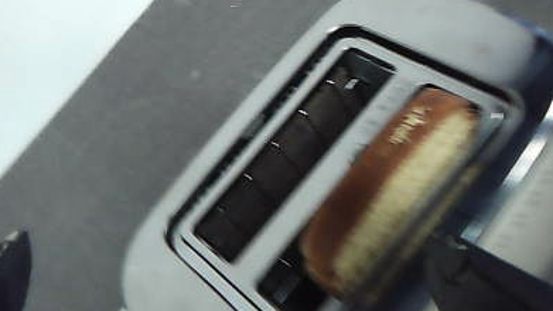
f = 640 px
<question>left or right to line up w/ the toaster at (504, 67)? Tell me briefly.</question>
<answer>Right.</answer>
<question>The bread at (391, 194) within 0.08 m of the fingers' ends? Return a boolean.</question>
<answer>False</answer>
<question>How far forward must the end effector still travel before its fingertips draw even with the toaster at (504, 67)? Round it. Tell me briefly.</question>
<answer>Still 0.20 m.</answer>
